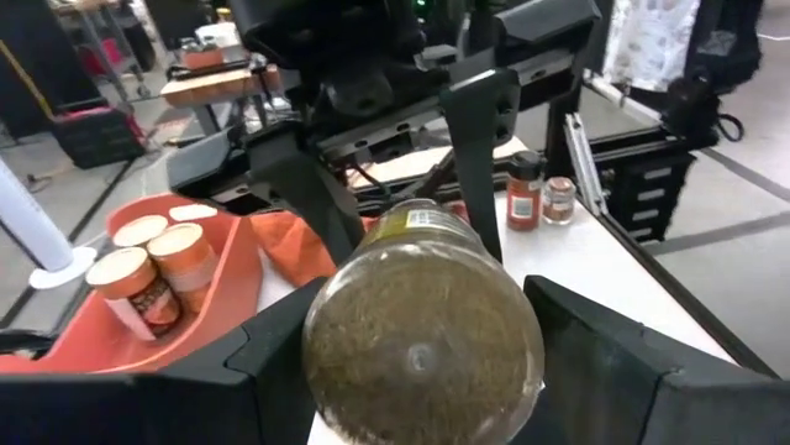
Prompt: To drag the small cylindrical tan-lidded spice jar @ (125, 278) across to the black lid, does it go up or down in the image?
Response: up

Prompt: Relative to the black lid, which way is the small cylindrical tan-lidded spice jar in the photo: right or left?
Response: left

